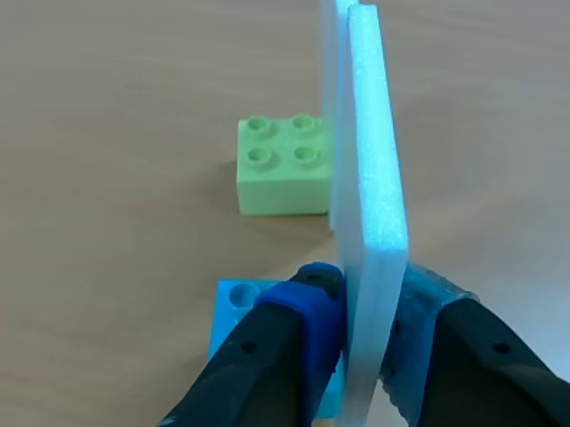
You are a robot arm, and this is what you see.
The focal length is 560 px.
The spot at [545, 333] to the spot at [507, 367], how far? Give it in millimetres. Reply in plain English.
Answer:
Between the spot at [545, 333] and the spot at [507, 367], the distance is 104 millimetres.
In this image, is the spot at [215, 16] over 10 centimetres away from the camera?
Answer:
Yes.
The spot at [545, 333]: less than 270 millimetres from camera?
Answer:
Yes.
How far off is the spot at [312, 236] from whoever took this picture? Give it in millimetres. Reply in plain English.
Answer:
The spot at [312, 236] appears at a camera distance of 194 millimetres.
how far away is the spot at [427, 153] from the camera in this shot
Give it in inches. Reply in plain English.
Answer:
Looking through the camera, the spot at [427, 153] is about 9 inches away.
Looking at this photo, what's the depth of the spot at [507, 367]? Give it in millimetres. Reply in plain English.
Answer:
In this image, the depth of the spot at [507, 367] is roughly 81 millimetres.
